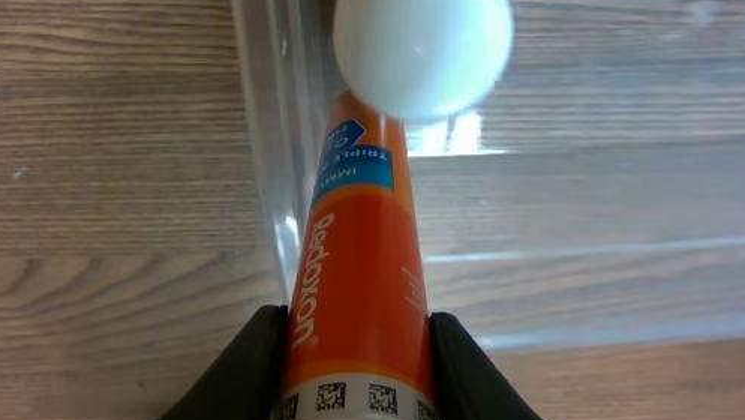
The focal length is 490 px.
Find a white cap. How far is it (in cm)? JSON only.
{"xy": [421, 14], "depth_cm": 7.5}
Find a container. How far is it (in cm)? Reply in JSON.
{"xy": [622, 189], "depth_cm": 22.9}
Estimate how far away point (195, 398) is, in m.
0.060
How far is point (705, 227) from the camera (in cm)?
24.0
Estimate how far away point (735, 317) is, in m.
0.270
